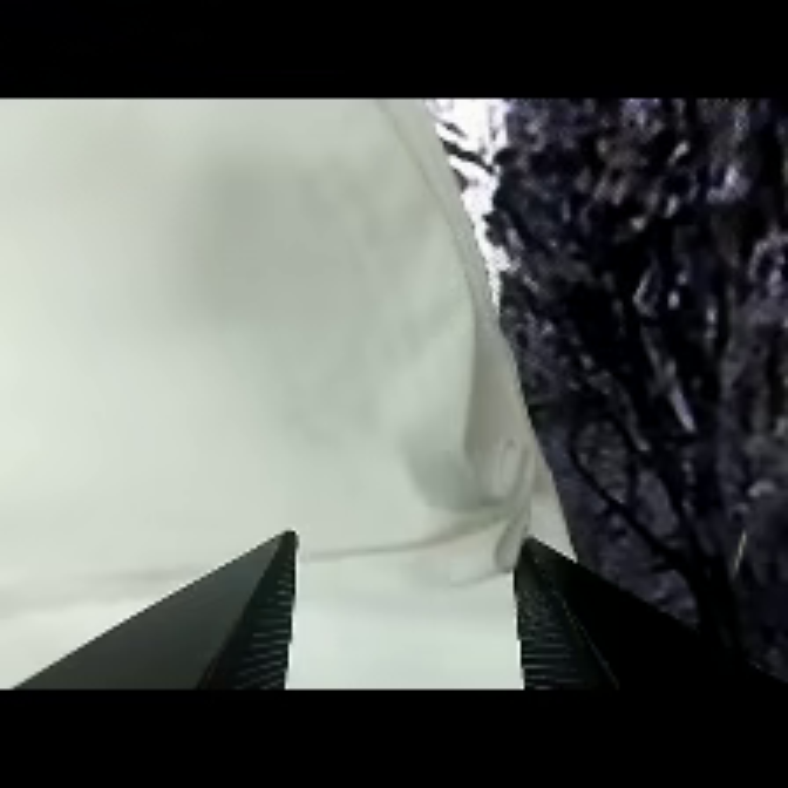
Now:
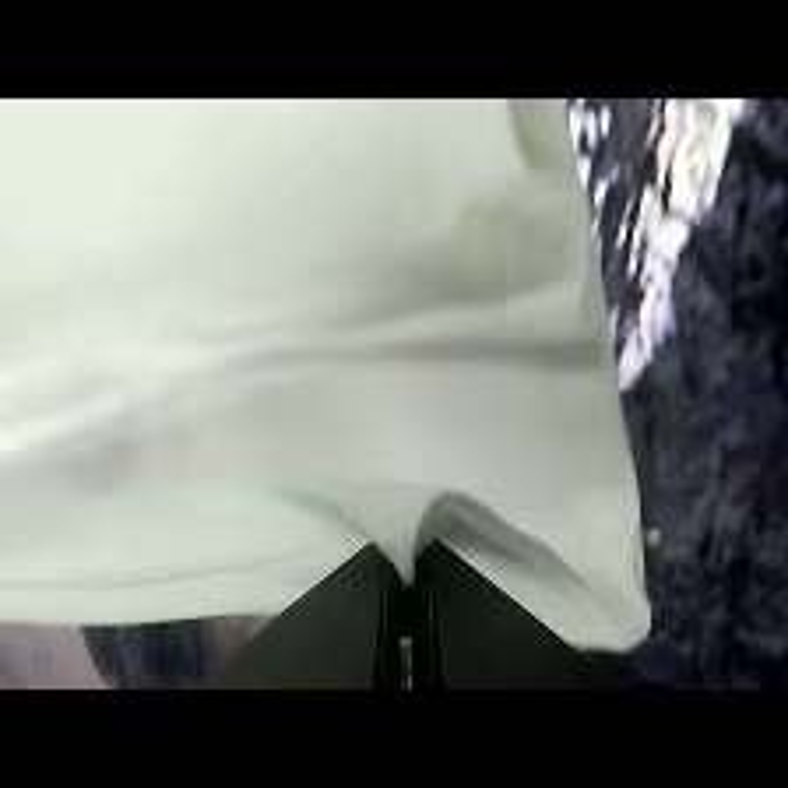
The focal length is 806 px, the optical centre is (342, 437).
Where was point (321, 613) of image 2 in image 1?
on the gripper
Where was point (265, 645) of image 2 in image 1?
on the gripper
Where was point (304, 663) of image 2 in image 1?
on the gripper
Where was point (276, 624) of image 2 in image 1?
on the gripper
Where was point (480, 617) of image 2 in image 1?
on the gripper
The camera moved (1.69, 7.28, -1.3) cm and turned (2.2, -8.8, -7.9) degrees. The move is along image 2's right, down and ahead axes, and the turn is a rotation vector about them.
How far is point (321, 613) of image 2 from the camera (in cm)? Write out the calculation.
In image 1: it moves with the camera, so can't triangulate
Estimated depth ≈ 12.4 cm
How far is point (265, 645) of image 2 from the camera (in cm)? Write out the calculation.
In image 1: it moves with the camera, so can't triangulate
Estimated depth ≈ 11.4 cm
